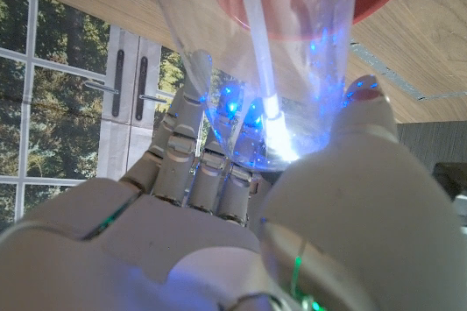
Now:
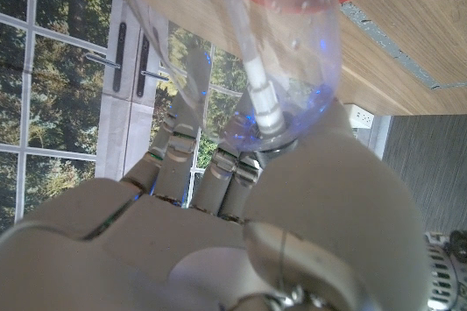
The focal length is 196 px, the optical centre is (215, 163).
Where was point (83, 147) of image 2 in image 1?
[83, 173]
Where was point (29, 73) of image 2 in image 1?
[28, 103]
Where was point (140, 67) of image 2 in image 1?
[139, 92]
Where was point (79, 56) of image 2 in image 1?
[78, 84]
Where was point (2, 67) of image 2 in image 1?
[1, 100]
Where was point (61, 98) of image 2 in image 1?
[61, 126]
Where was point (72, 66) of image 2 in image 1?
[71, 94]
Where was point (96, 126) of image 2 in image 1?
[96, 152]
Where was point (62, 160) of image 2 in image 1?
[62, 188]
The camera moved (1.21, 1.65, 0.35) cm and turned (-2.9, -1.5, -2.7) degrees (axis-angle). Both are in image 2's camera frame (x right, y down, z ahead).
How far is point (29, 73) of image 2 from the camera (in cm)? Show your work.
Same point in image 1: (28, 103)
Lens distortion: small, but non-square pixels can throw off triangulation
Depth ≈ 35.2 cm
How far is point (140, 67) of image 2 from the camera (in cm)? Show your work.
Same point in image 1: (139, 92)
Lens distortion: small, but non-square pixels can throw off triangulation
Depth ≈ 42.3 cm
